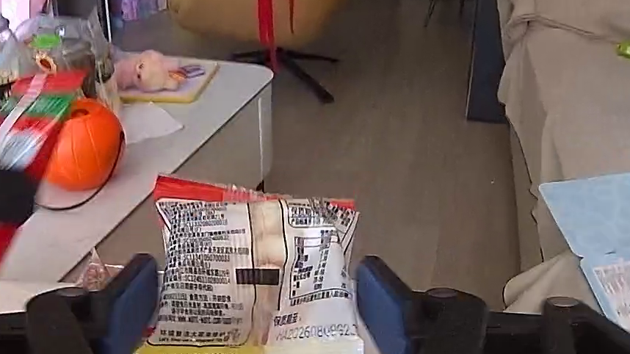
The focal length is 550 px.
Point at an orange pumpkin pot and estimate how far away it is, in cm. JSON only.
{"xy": [86, 150], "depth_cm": 79.5}
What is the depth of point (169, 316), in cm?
13.4
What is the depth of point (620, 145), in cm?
83.9
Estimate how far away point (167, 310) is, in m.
0.13
